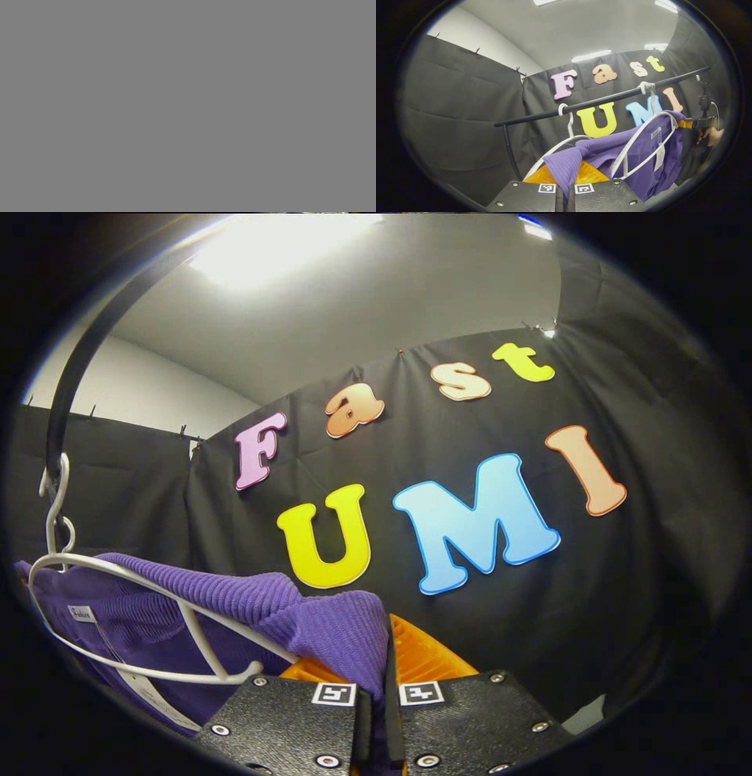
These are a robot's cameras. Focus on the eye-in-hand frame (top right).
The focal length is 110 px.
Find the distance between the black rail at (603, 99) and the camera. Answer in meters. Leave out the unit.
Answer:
0.232
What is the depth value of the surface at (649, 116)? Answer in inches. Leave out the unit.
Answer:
28.7
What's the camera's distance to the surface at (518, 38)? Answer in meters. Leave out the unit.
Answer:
1.672
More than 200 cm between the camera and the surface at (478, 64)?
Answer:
no
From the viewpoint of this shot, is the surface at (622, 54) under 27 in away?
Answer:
no
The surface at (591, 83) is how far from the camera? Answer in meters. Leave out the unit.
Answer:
1.035
